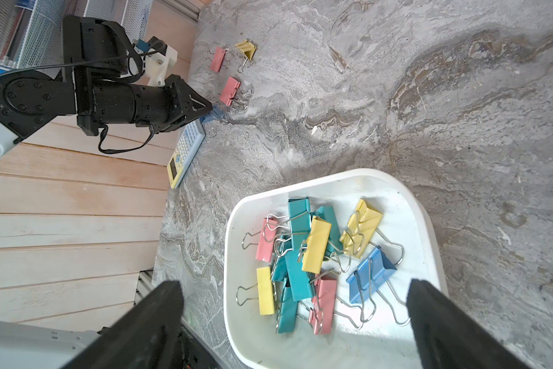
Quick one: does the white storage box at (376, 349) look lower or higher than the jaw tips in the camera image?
lower
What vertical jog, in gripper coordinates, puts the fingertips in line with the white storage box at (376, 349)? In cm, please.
17.7 centimeters down
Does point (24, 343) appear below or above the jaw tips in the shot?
below
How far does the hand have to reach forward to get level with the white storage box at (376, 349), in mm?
72 millimeters
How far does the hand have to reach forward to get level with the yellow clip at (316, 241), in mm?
132 millimeters
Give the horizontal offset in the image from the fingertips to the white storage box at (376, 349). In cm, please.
7.5 centimeters to the right
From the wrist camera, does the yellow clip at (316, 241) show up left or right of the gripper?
right
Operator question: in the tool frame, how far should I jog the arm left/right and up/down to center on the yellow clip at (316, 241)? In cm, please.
2.0 centimeters to the right; 10.9 centimeters down
